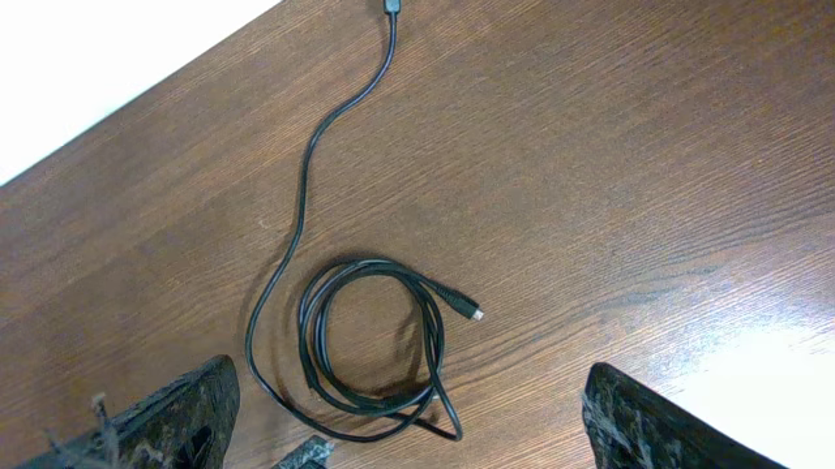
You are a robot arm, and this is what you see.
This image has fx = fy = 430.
Looking at the image, is the bright glare at pixel (x=731, y=378) situated on the gripper's left or right?
Answer:
right
Tell me the along-axis distance from the gripper's tips to the bright glare at pixel (x=731, y=378). [centimetres]
Answer:
18
